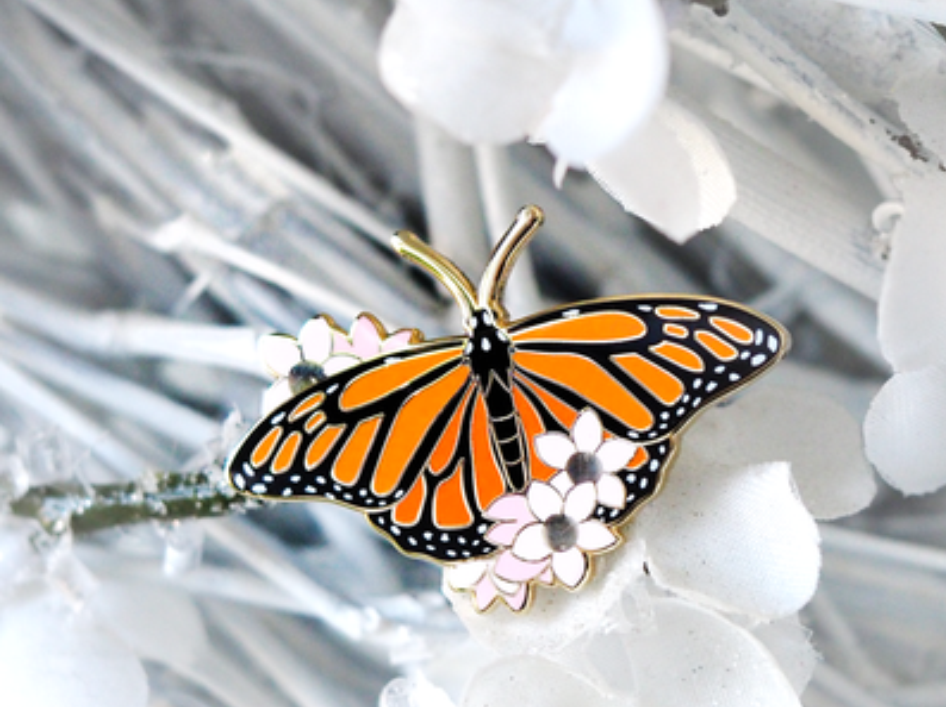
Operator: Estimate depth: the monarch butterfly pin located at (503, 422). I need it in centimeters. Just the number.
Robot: 12.7
